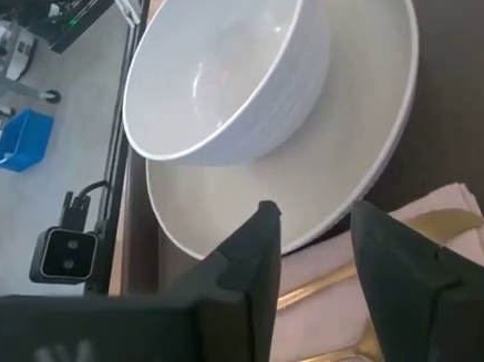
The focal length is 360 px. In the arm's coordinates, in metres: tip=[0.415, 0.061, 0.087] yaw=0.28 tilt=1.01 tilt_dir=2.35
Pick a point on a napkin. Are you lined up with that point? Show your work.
Napkin: pixel (435, 203)
Spot straight below the gripper: (418, 268)
Error right in the picture ≈ 0.018 m
Error up in the picture ≈ 0.025 m
Picture right, in the arm's axes = (cos(yaw), sin(yaw)) = (cos(0.28), sin(0.28)) = (0.961, 0.276)
Picture up, in the arm's axes = (-sin(yaw), cos(yaw)) = (-0.276, 0.961)
Move = error right × picture right + error up × picture up = 0.018 × (0.961, 0.276) + 0.025 × (-0.276, 0.961) = (0.010, 0.029) m
New position = tip + move = (0.415, 0.061) + (0.010, 0.029) = (0.425, 0.090) m
Length of the move = √(0.010² + 0.029²) = 0.031 m
Lined up (within 0.02 m)? 0.031 ≥ 0.02, so no
